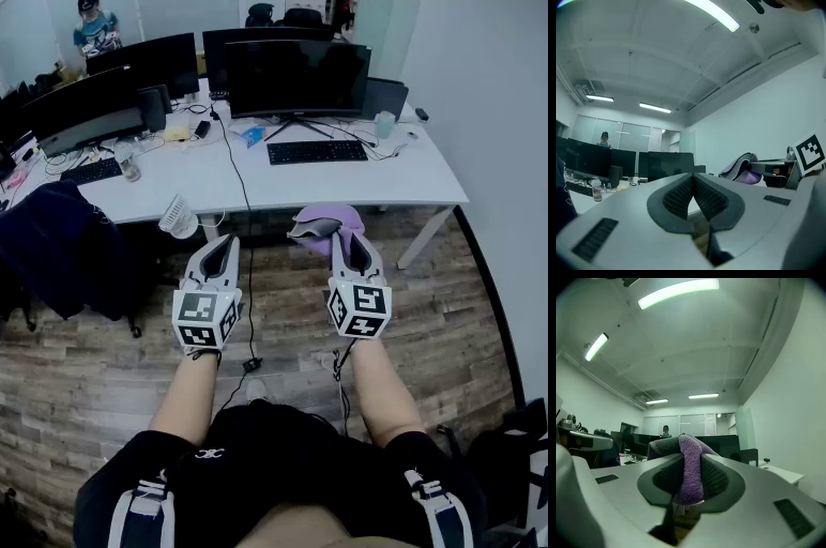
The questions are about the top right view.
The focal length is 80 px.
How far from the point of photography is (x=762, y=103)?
1.47 metres

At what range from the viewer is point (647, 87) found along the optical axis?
8.761ft

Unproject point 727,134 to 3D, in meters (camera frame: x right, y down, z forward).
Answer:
(1.066, -0.023, 2.226)

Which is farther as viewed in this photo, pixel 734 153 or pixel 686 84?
pixel 686 84

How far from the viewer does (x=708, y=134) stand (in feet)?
9.55

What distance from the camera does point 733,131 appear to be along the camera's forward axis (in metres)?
2.07

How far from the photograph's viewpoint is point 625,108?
3035mm

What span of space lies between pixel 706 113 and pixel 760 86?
215.3cm

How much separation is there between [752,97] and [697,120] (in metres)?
2.51

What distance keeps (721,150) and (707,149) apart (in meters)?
0.60

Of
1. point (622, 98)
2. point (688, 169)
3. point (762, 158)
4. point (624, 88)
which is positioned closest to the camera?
point (688, 169)

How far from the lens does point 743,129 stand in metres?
1.81

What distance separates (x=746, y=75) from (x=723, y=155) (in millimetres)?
2611

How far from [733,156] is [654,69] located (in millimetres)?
3667

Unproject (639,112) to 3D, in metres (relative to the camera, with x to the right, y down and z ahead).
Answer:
(-2.496, -1.071, 3.385)

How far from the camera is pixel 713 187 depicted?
0.07 meters

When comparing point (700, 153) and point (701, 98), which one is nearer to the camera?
point (700, 153)

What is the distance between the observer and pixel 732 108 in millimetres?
2212

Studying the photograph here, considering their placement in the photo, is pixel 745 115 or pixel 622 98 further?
pixel 622 98

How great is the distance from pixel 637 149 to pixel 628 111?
1.83 m

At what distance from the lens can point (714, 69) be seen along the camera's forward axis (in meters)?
2.10

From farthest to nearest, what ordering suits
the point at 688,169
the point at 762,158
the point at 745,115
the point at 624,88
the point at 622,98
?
the point at 622,98 → the point at 624,88 → the point at 745,115 → the point at 762,158 → the point at 688,169

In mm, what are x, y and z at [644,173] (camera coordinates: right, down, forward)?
(-711, 581, 1053)
